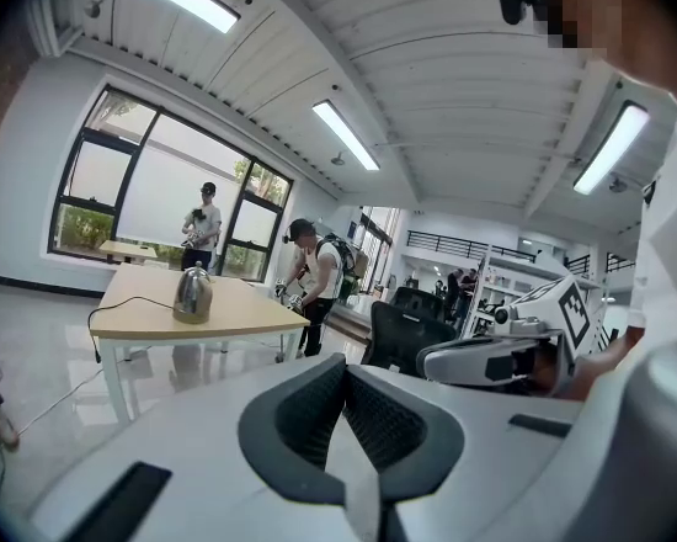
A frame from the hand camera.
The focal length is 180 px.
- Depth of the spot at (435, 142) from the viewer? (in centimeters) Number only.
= 178.4
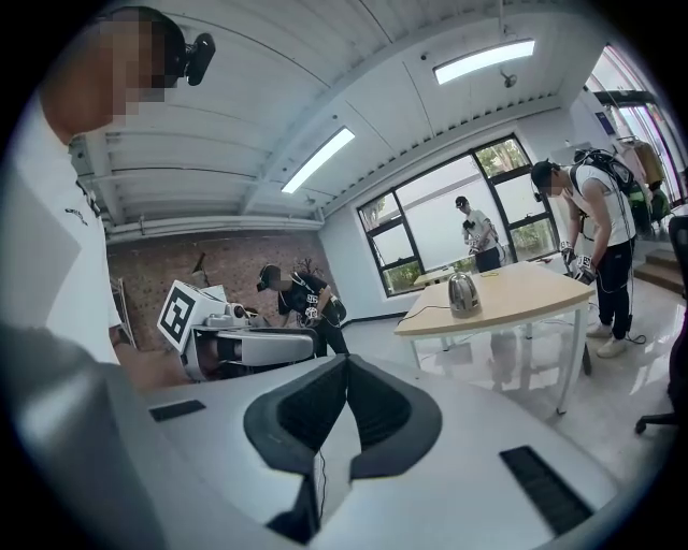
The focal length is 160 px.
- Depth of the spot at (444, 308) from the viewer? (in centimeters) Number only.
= 87.0
